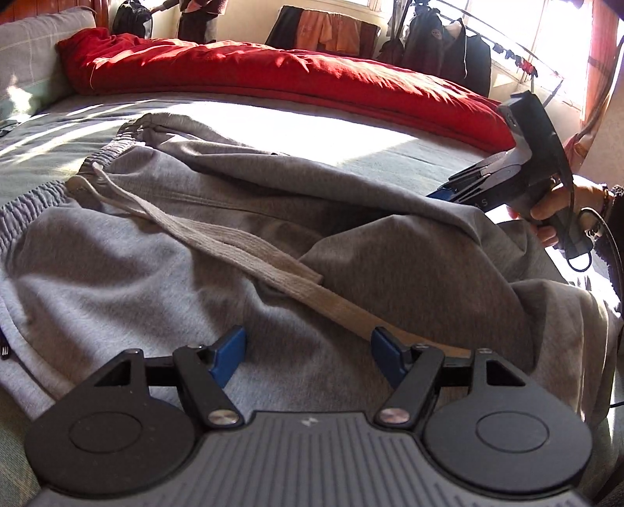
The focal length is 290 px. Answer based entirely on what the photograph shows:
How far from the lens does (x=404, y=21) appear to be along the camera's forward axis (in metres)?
1.344

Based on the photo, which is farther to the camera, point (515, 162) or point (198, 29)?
point (198, 29)

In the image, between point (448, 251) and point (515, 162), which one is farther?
point (515, 162)

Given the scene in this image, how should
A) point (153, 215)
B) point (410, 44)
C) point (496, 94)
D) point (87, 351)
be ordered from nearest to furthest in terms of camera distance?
point (87, 351)
point (153, 215)
point (410, 44)
point (496, 94)

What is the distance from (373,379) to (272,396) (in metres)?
0.056

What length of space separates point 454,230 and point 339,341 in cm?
10.5

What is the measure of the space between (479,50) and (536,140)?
2.141 m

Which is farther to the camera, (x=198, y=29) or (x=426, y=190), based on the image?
(x=198, y=29)

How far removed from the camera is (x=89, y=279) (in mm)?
155

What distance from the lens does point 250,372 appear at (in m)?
0.138

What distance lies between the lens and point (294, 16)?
124.1 centimetres

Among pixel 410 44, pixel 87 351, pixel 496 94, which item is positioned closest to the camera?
pixel 87 351

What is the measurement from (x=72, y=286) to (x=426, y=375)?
20.6cm

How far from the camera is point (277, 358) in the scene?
14.6 cm

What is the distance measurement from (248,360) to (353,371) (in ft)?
0.186

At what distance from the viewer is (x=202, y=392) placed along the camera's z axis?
0.069 m

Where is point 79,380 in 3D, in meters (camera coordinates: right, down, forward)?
(-0.114, 0.058, 0.103)

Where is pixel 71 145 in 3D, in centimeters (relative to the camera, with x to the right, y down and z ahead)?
(-36.6, -18.1, 30.9)

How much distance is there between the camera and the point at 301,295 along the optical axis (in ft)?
0.571

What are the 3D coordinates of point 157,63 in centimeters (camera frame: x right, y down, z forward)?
(-38.7, -51.3, 54.1)

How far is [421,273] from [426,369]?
98 mm

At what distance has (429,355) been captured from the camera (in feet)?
0.295

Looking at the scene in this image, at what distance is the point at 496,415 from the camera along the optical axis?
0.169 ft
